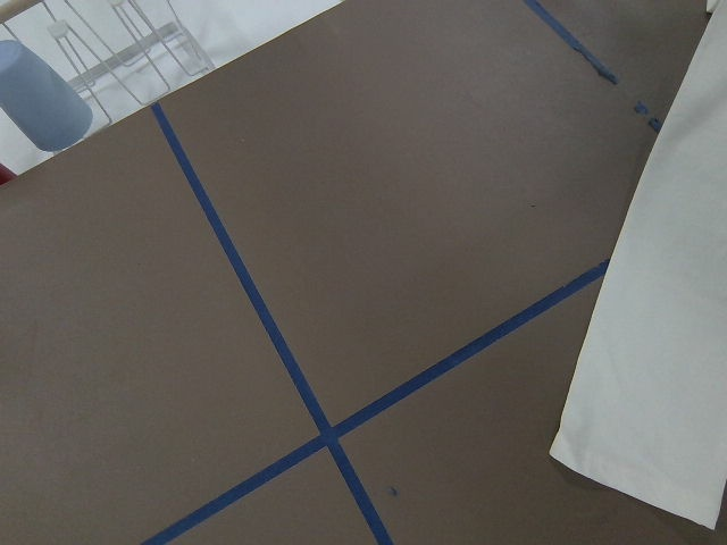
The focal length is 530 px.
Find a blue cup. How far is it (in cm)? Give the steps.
Pixel: (40, 92)
Endpoints: (12, 119), (57, 73)
Apparent size = √((57 − 12)² + (119 − 73)²) = 64 px
Real size ≈ 7.3 cm
Distance from the camera = focal length × real size ÷ apparent size = 530 × 7.3 ÷ 64 = 60.5 cm
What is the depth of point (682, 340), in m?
0.421
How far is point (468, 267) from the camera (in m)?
0.465
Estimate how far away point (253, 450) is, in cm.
43.0
